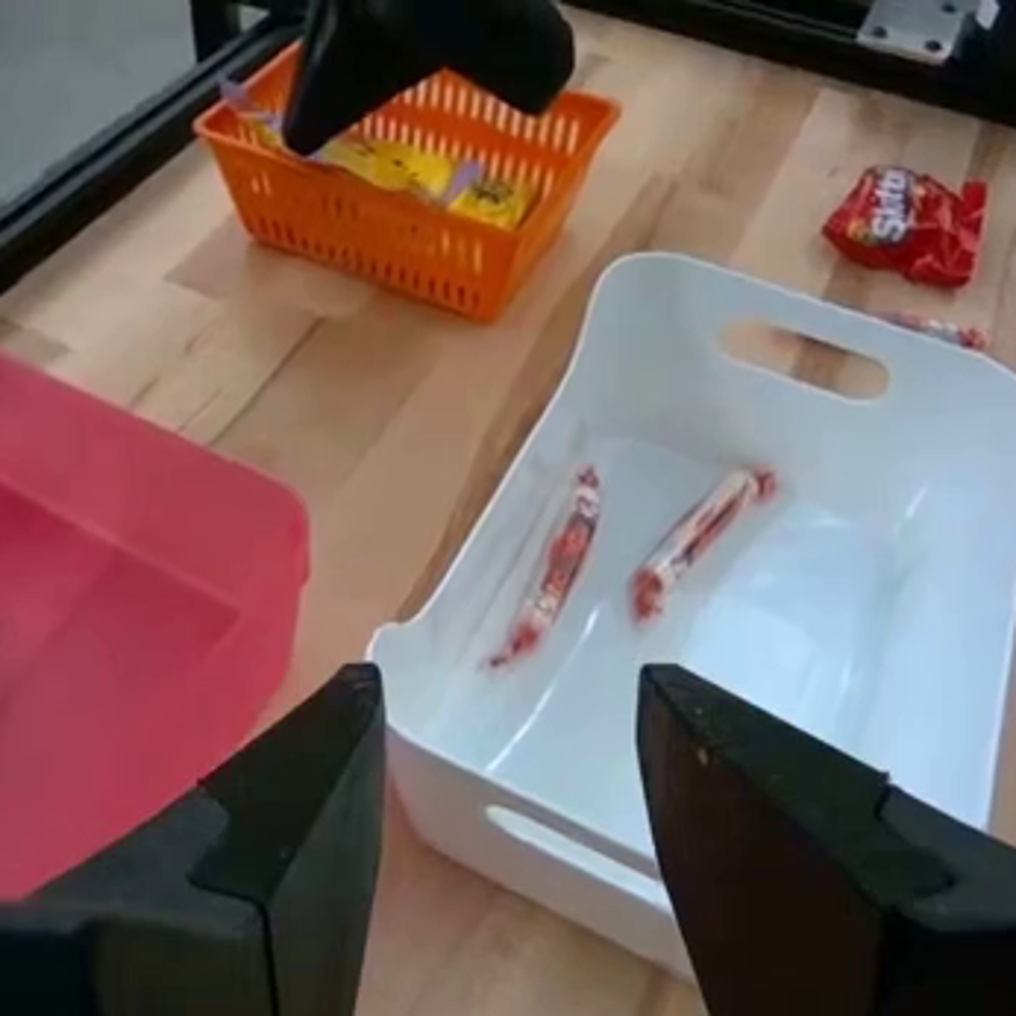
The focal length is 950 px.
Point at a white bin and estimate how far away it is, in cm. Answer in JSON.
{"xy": [841, 615], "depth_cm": 32.4}
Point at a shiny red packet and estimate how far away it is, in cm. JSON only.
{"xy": [905, 224], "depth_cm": 43.5}
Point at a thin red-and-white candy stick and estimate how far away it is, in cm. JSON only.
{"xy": [750, 485], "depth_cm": 34.5}
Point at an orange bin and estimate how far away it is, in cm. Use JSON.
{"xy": [456, 262], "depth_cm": 38.6}
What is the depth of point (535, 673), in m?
0.30
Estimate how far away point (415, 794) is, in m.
0.24
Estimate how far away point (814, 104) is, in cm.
52.9
